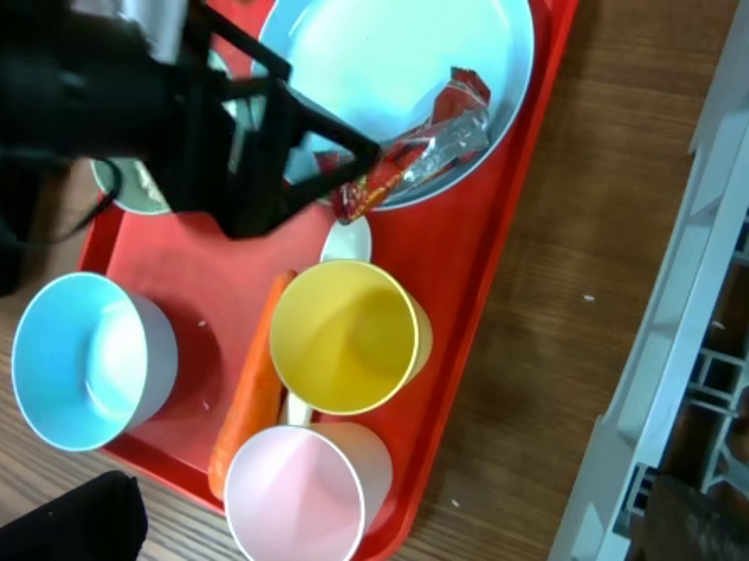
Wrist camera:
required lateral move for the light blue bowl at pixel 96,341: left
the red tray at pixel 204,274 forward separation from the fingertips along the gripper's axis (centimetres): 29.1
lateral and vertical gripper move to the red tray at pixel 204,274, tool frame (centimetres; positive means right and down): -13.4, 7.4
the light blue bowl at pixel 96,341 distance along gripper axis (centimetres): 28.9
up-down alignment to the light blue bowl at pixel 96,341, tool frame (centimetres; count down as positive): 12.9
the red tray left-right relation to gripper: left
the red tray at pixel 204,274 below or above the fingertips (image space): above
